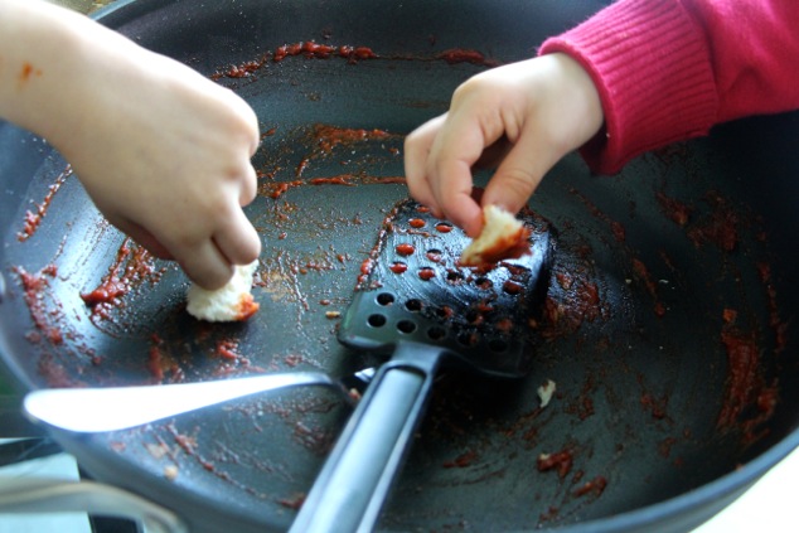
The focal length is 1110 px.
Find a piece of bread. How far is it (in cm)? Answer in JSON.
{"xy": [224, 298], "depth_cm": 42.9}
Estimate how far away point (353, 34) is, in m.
0.54
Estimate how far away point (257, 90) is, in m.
0.53
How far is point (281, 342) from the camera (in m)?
0.43
